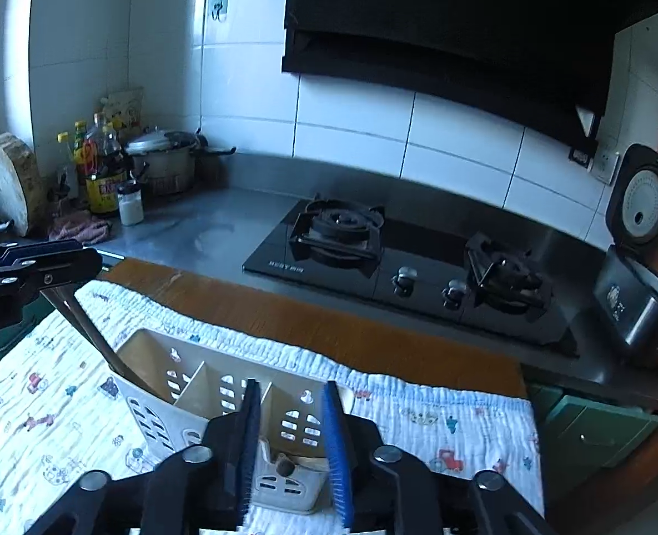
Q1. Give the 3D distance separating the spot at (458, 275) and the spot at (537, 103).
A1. ~53.6cm

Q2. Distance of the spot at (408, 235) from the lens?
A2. ~90.7cm

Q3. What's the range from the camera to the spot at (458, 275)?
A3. ~77.7cm

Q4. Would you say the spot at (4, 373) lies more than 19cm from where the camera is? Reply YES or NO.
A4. YES

